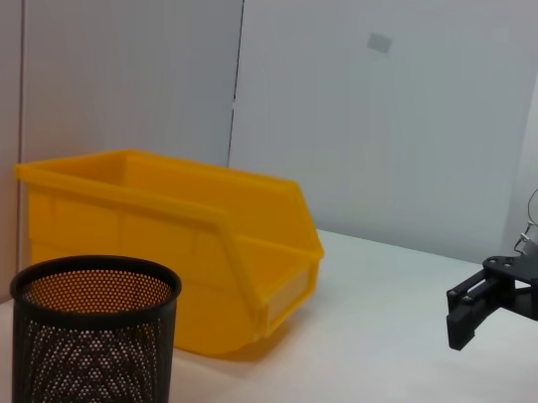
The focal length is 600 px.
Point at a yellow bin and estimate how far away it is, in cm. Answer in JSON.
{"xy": [169, 240], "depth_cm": 44.0}
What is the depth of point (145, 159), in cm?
58.6
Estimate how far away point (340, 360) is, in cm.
48.0
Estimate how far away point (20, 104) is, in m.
0.49
